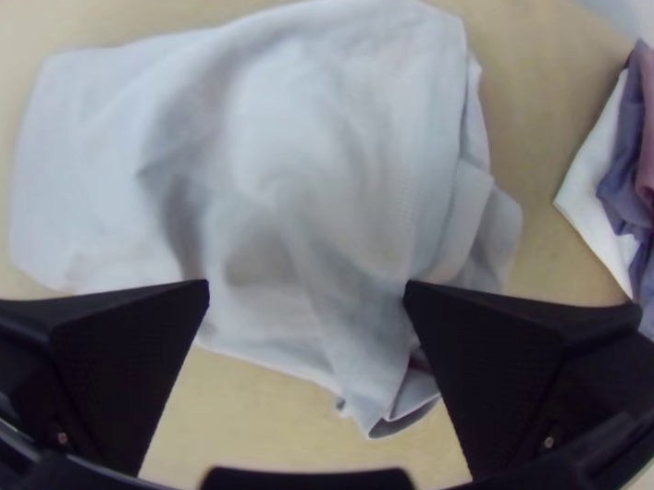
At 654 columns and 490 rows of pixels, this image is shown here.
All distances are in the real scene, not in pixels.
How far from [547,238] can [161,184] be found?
0.786ft

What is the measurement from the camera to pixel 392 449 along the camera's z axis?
0.665ft

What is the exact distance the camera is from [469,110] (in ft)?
0.346

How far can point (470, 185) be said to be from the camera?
0.107 metres

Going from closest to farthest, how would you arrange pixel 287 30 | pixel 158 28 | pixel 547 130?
pixel 287 30, pixel 158 28, pixel 547 130

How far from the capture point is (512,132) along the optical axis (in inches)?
7.17

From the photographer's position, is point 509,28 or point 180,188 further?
point 509,28

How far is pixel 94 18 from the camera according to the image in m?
0.151

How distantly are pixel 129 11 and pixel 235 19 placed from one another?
93 millimetres

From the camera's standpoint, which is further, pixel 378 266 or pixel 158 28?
pixel 158 28

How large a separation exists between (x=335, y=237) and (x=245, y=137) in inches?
1.82

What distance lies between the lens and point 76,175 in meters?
0.113

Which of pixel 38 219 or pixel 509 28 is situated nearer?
pixel 38 219

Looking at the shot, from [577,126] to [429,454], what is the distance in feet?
0.944

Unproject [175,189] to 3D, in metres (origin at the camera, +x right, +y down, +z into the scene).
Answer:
(-0.055, -0.019, 0.105)

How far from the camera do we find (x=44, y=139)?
115mm

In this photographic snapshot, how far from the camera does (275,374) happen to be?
7.47 inches

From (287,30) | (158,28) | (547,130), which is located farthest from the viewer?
(547,130)

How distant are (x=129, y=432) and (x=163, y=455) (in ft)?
0.688

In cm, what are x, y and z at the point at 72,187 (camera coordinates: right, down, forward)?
(-12.1, -2.4, 11.4)

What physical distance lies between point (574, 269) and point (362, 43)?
0.231 m

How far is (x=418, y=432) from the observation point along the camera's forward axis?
202 millimetres

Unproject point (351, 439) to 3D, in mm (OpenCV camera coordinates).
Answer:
(19, 142, 199)
